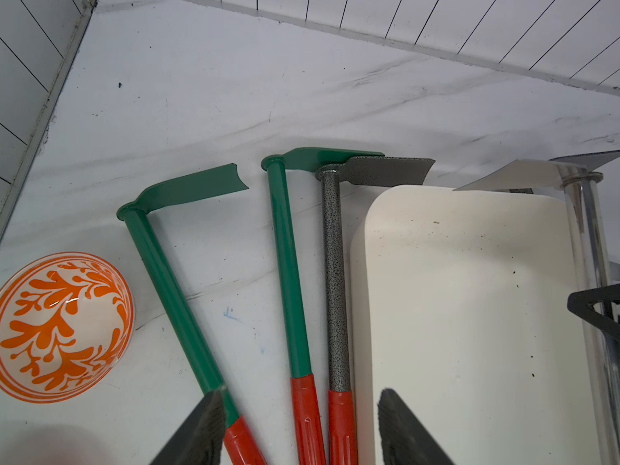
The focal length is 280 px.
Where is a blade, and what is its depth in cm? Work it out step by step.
Position in the image: (373, 171)
Opposite edges: (338, 170), (427, 173)
Apparent span = √((427 - 338)² + (173 - 170)²) = 89 px
Actual span ≈ 10.1 cm
Distance from the camera = focal length × actual span / apparent span = 280 × 10.1 / 89 = 31.8 cm
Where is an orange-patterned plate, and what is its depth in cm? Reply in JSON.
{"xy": [59, 320], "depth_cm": 26.1}
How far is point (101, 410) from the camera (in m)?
0.262
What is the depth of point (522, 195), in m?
0.299
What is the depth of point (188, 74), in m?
0.371
